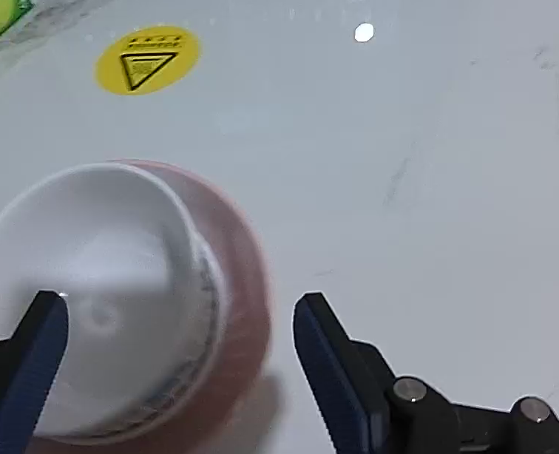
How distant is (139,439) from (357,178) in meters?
0.206

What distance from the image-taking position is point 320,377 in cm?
10.0

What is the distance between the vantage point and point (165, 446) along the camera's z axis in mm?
145

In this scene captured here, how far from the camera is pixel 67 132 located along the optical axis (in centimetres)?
32.8

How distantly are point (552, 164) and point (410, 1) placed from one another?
0.212 meters

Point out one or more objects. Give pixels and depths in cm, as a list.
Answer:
- white bowl (106, 257): 20.1 cm

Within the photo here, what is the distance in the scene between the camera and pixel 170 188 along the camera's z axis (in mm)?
175

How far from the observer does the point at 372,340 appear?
24.0cm

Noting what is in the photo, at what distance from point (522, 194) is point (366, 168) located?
0.112 metres

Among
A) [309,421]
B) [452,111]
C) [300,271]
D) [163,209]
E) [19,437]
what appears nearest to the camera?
[19,437]

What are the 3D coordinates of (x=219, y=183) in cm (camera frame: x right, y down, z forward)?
(-3.9, -2.8, 29.6)

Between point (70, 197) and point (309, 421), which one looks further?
point (309, 421)

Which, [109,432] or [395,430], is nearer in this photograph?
[395,430]

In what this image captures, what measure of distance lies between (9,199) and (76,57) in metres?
0.166

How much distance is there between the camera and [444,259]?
26.1 centimetres

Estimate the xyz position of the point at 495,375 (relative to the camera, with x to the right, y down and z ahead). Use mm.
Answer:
(122, 83, 224)

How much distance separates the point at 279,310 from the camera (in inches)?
9.88

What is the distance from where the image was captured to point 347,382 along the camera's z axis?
0.087m
